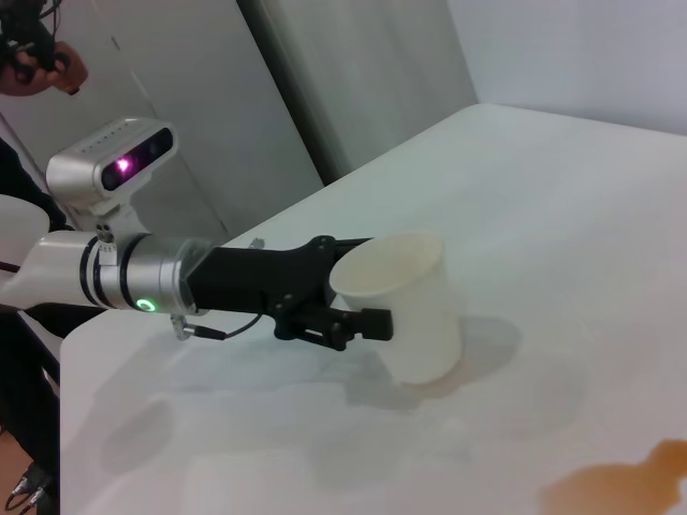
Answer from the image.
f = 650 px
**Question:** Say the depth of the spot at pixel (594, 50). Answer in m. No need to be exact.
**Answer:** 0.65 metres

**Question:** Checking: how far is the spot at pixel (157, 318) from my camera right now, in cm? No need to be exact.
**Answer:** 70 centimetres

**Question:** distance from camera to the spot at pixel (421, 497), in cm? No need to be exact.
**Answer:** 37 centimetres

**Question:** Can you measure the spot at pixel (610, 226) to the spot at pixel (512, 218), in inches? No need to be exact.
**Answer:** 4 inches

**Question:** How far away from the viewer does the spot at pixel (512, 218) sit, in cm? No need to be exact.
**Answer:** 60 centimetres

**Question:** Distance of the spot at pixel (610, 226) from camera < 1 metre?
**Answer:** yes

